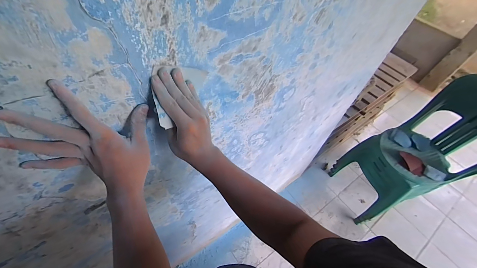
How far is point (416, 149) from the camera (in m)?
1.207
